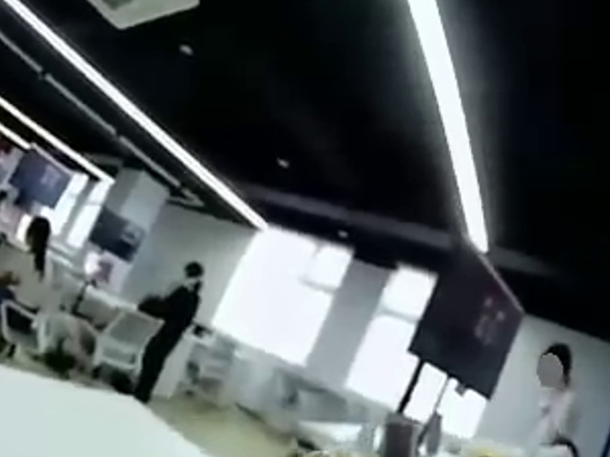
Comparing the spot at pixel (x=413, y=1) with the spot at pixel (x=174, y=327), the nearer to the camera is the spot at pixel (x=413, y=1).
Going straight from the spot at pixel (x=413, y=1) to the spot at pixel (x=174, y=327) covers 3.1 m.
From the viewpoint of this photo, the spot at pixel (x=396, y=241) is 4.9 m away.
